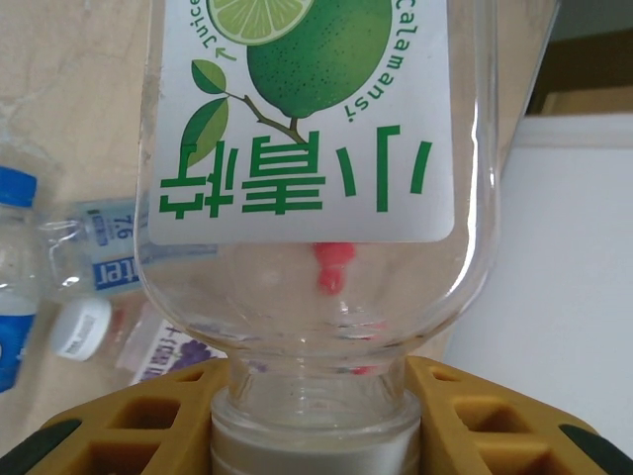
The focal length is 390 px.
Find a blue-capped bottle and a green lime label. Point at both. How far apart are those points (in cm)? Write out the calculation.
Blue-capped bottle: at (18, 244), depth ≈ 20.2 cm
Green lime label: at (304, 118), depth ≈ 6.4 cm
Gap across the image ≈ 15.5 cm
Depth gap = 20.2 − 6.4 = 13.8 cm
Total distance = √(gap across the image² + depth gap²) = √(15.5² + 13.8²) = 20.8 cm
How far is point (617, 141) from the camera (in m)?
0.652
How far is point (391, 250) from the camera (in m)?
0.060
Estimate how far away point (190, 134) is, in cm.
7.0
